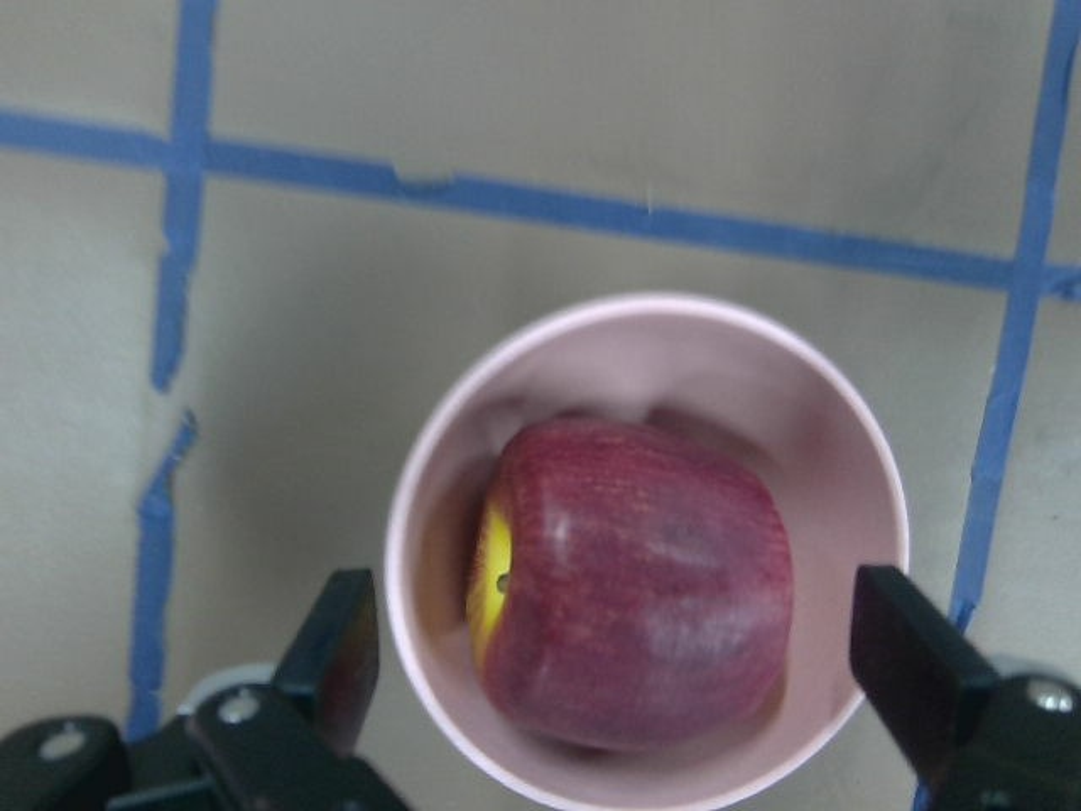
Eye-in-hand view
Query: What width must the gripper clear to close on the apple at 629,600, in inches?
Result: 2.9 in
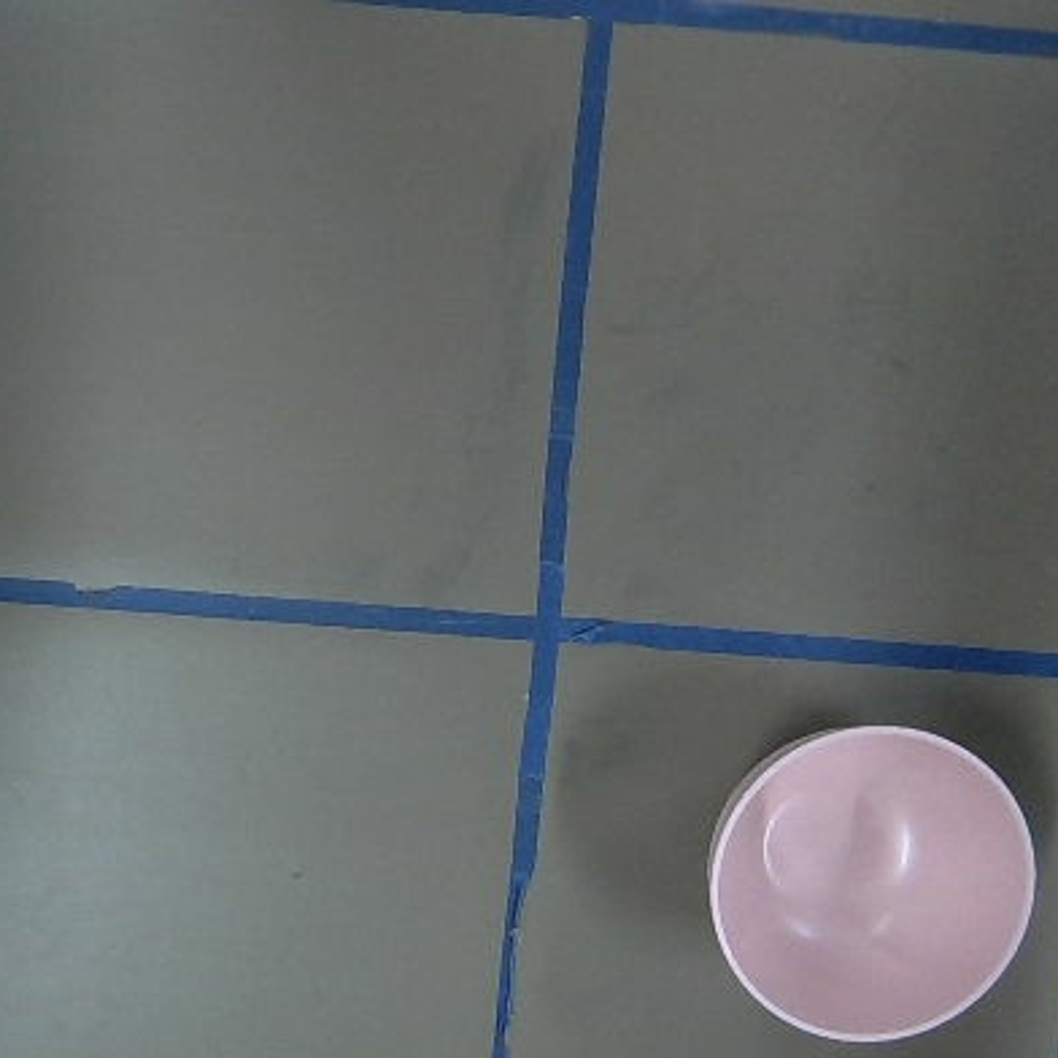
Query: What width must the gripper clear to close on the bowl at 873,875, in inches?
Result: 4.7 in
